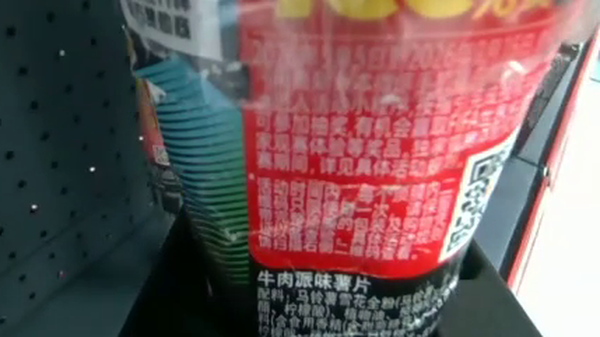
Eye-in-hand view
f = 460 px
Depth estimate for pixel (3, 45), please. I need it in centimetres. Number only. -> 24.7
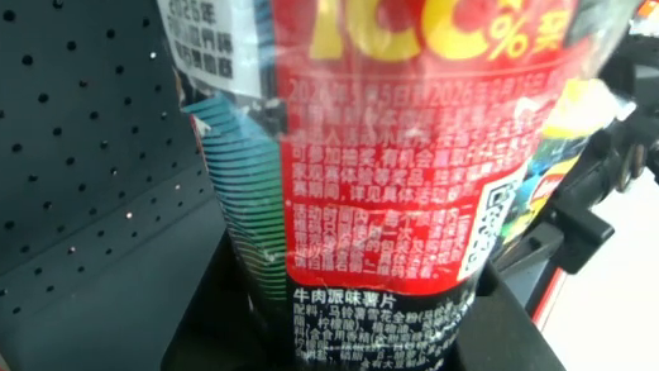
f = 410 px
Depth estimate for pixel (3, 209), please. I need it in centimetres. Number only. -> 24.7
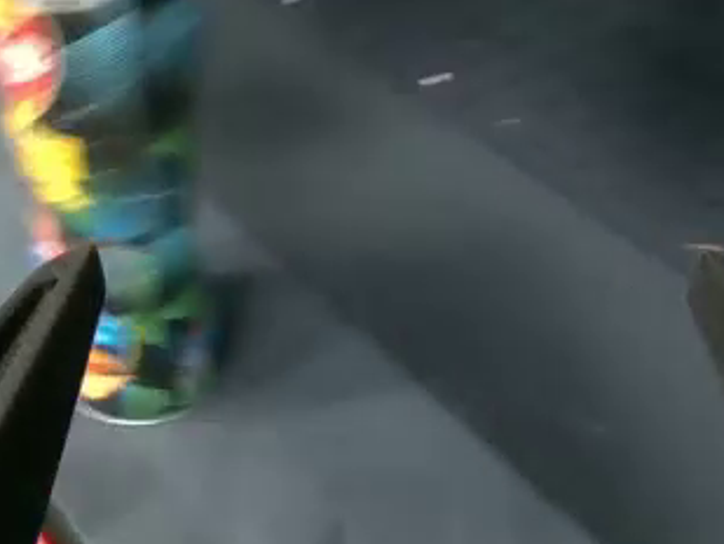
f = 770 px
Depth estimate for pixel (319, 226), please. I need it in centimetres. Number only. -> 38.8
